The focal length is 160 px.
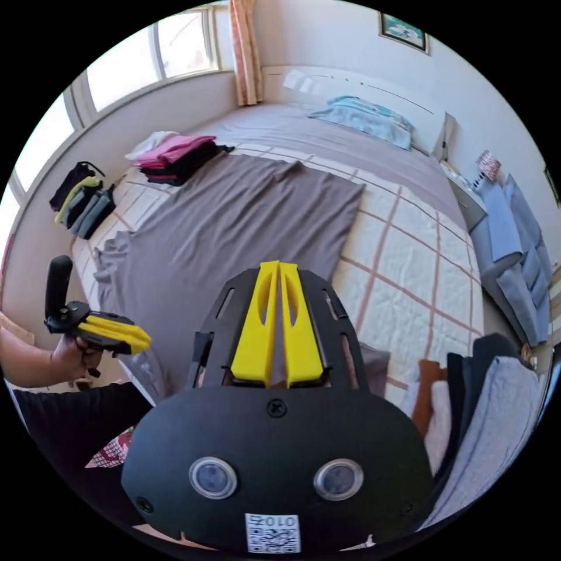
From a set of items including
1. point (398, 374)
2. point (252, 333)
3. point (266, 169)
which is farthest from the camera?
point (266, 169)

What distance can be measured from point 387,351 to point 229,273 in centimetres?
35.1

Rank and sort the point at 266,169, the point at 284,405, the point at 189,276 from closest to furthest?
the point at 284,405, the point at 189,276, the point at 266,169

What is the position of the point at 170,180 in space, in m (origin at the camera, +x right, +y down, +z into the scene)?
(-0.437, -0.416, 0.489)

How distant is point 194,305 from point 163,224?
31.6cm

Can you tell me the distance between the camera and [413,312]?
0.282m

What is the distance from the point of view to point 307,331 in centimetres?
7.5

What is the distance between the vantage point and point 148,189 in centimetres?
52.7

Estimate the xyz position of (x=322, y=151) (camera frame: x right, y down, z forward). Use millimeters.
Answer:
(192, -609, 583)

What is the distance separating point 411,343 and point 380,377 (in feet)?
0.332

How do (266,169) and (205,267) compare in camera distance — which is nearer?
(205,267)

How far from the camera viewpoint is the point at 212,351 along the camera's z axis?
0.065 meters

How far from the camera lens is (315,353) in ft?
0.217

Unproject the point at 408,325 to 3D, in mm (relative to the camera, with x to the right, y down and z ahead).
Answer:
(267, 83, 273)

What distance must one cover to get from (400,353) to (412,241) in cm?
30.4

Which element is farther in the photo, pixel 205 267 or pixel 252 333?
pixel 205 267

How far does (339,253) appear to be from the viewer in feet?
1.103

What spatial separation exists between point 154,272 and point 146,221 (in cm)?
24.9

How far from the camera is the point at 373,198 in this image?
0.425m

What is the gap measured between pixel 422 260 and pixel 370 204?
0.220 m

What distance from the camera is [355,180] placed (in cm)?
46.5

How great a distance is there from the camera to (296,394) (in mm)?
48

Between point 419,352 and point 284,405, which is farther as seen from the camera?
point 419,352
